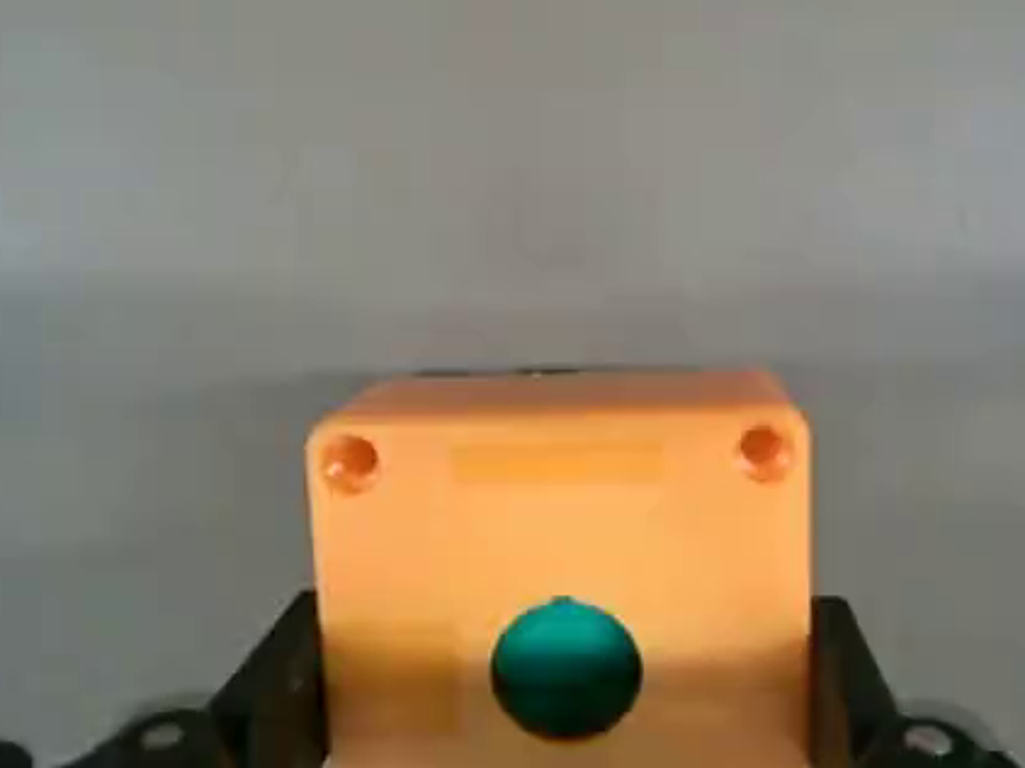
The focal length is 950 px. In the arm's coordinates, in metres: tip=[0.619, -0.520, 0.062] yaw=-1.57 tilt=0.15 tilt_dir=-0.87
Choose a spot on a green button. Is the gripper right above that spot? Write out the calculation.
Green button: pixel (564, 667)
Going straight down, the gripper lands at: (578, 623)
Gap right in the picture ≈ -0.003 m
Gap up in the picture ≈ -0.001 m
Picture right, in the arm's axes = (cos(yaw), sin(yaw)) = (cos(-1.57), sin(-1.57)) = (0.001, -1.000)
Picture up, in the arm's axes = (-sin(yaw), cos(yaw)) = (1.000, 0.001)
Move = gap right * picture right + gap up * picture up = -0.003 * (0.001, -1.000) + (-0.001) * (1.000, 0.001) = (-0.001, 0.003) m
New position = tip + move = (0.619, -0.520) + (-0.001, 0.003) = (0.618, -0.517) m
Distance to move = sqrt((-0.001)^2 + 0.003^2) = 0.003 m
Lined up (within 0.02 m)? 0.003 < 0.02, so yes
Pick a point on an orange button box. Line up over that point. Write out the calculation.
Orange button box: pixel (559, 521)
Going straight down, the gripper lands at: (578, 623)
Gap right in the picture ≈ -0.003 m
Gap up in the picture ≈ 0.021 m
Picture right, in the arm's axes = (cos(yaw), sin(yaw)) = (cos(-1.57), sin(-1.57)) = (0.001, -1.000)
Picture up, in the arm's axes = (-sin(yaw), cos(yaw)) = (1.000, 0.001)
Move = gap right * picture right + gap up * picture up = -0.003 * (0.001, -1.000) + 0.021 * (1.000, 0.001) = (0.021, 0.003) m
New position = tip + move = (0.619, -0.520) + (0.021, 0.003) = (0.640, -0.517) m
Distance to move = sqrt(0.021^2 + 0.003^2) = 0.021 m
Lined up already (within 0.02 m)? 0.021 >= 0.02, so no
